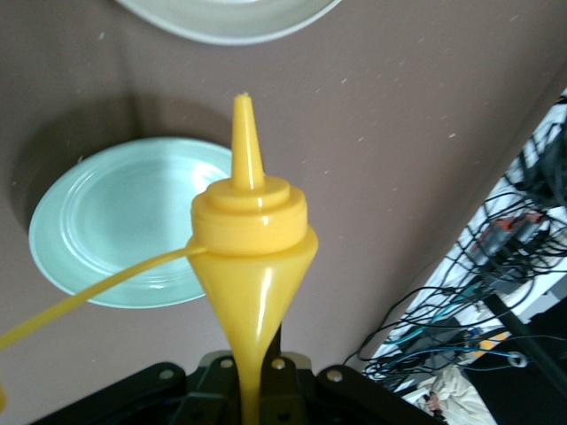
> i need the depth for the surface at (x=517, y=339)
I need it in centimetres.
72.0 centimetres
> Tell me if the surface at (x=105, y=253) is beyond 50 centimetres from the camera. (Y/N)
N
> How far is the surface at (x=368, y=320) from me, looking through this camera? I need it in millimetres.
696 millimetres
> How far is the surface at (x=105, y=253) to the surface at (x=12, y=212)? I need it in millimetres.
77 millimetres
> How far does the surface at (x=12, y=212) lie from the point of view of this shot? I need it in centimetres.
25.3 centimetres
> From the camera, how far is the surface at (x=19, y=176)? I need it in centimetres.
23.6 centimetres
